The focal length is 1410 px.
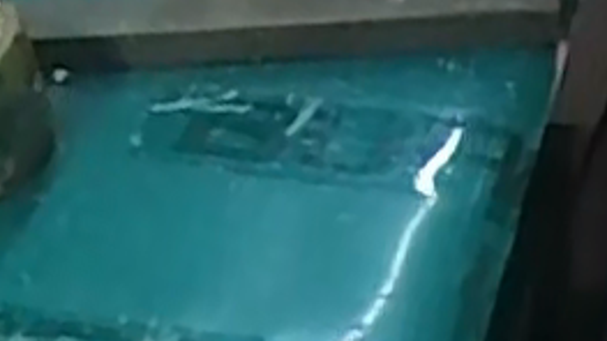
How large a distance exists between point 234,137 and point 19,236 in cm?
8.1

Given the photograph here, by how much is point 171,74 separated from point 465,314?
0.16 metres

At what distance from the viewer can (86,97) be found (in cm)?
50.4

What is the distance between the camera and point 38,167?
47.8 centimetres

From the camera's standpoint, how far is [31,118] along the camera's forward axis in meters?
0.47

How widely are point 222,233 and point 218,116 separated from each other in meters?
0.07

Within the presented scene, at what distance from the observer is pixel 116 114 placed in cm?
49.7

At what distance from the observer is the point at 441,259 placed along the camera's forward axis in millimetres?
425

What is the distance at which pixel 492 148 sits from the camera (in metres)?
0.46

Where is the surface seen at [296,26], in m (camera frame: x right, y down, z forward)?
(-0.002, -0.051, 0.501)

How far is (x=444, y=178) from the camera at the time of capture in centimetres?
44.7

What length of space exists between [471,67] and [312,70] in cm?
5.6

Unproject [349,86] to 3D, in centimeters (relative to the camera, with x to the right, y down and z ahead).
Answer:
(1.6, -3.0, 49.5)

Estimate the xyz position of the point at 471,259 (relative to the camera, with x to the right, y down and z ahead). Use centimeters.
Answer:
(5.1, 2.7, 42.5)

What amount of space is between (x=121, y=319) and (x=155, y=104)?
106 mm

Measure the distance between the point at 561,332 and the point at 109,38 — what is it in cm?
48.1

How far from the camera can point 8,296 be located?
43.3 cm

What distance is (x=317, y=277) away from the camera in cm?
42.3
